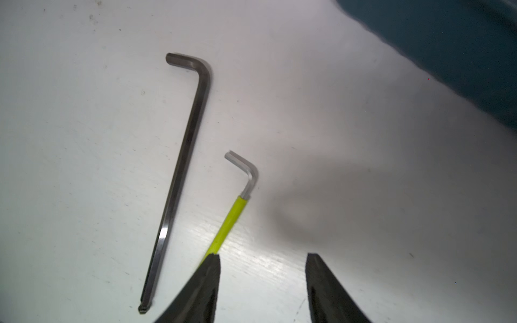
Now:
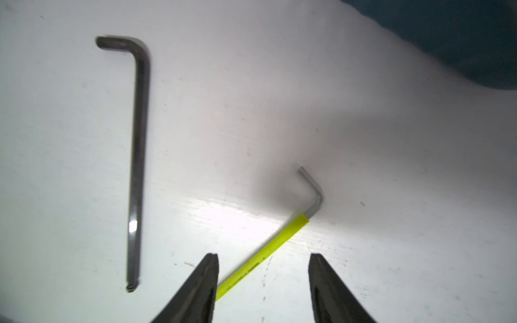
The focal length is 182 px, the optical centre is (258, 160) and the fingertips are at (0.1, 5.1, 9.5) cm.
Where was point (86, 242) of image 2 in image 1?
[107, 248]
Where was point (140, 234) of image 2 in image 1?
[166, 247]
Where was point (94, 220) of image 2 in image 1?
[121, 225]
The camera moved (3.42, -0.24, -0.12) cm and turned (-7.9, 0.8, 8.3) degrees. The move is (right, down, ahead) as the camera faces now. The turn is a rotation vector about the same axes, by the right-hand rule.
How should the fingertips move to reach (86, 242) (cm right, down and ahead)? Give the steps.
In image 1: (107, 248)
Lens distortion: small
Without the rotation = (107, 248) rotated by (7.9, -0.8, -8.3) degrees = (124, 239)
Disparity in x = 124 − 86 = 38 px
Pixels from centre = 124 − 258 = -134 px
Depth = (focal length × move right − pixels from centre × move ahead) ÷ disparity = (182 × 3.42 − (-134) × (-0.12)) ÷ 38 = (622.44 − 16.08) ÷ 38 = 606.36 ÷ 38 = 16.0 cm
Right of the camera ≈ -15.3 cm
Down from the camera ≈ 6.7 cm
From the fingertips = (right, down, depth) − fingertips = (-15.3, 6.7, 16.0) − (0.1, 5.1, 9.5) = (-15.4, 1.6, 6.5) cm
Between the fingers? no
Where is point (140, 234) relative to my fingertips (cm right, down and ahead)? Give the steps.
In image 1: (166, 247)
Lens distortion: small
Without the rotation = (166, 247) rotated by (7.9, -0.8, -8.3) degrees = (179, 230)
Disparity in x = 179 − 140 = 39 px
Pixels from centre = 179 − 258 = -79 px
Depth = (focal length × move right − pixels from centre × move ahead) ÷ disparity = (182 × 3.42 − (-79) × (-0.12)) ÷ 39 = (622.44 − 9.48) ÷ 39 = 612.96 ÷ 39 = 15.7 cm
Right of the camera ≈ -10.3 cm
Down from the camera ≈ 5.9 cm
From the fingertips = (right, down, depth) − fingertips = (-10.3, 5.9, 15.7) − (0.1, 5.1, 9.5) = (-10.4, 0.8, 6.2) cm
Between the fingers? no
